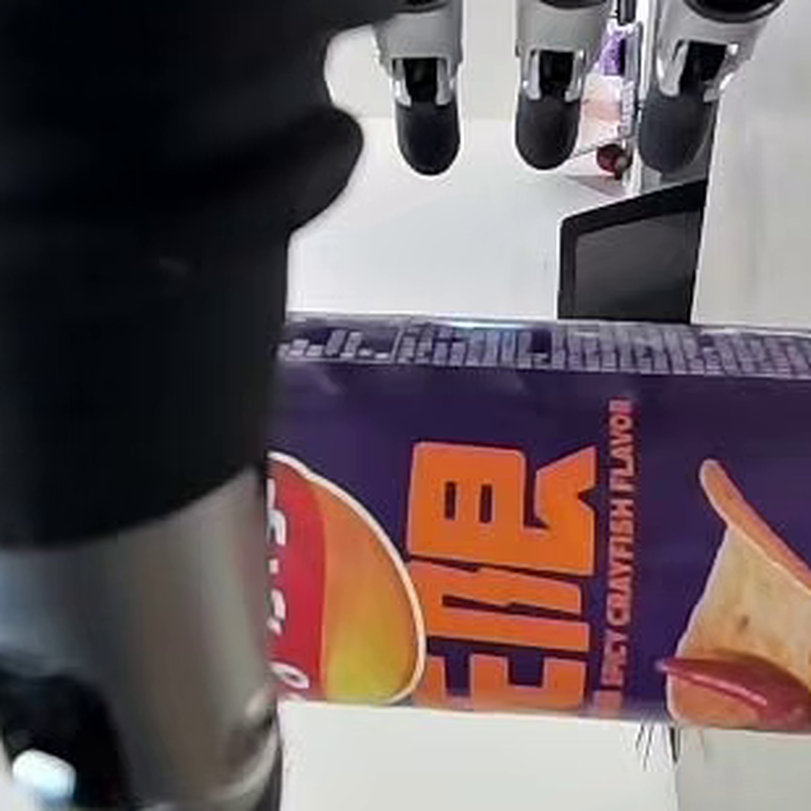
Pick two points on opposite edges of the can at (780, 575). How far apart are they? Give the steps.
True size ≈ 4.9 cm
Edge pixels: (775, 732), (789, 334)
Apparent size = √((789 - 775)² + (732 - 334)²) = 398 px
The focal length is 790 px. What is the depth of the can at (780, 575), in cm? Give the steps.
Distance = focal length × true size / apparent size = 790 × 4.9 / 398 = 9.7 cm
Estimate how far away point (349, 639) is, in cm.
9.8
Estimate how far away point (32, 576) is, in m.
0.061
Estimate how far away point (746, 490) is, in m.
0.094
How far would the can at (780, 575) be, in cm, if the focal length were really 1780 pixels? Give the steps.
Distance = focal length × true size / apparent size = 1780 × 4.9 / 398 = 21.9 cm
